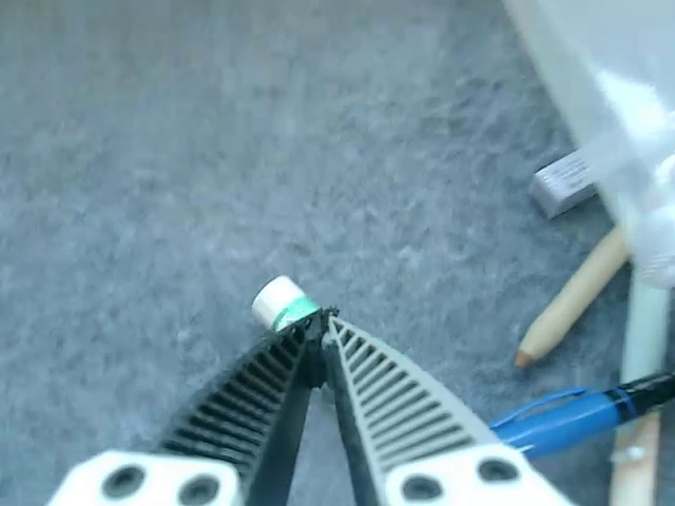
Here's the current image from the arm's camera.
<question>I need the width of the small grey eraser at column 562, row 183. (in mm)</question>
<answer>26mm</answer>
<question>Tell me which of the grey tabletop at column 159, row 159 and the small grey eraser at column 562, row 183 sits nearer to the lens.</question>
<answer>the small grey eraser</answer>
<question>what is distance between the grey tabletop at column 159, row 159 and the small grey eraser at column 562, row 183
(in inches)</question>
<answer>7in</answer>
